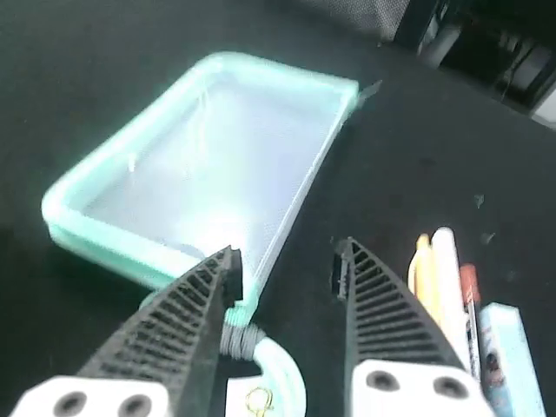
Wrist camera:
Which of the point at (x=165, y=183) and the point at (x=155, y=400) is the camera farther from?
point at (x=165, y=183)

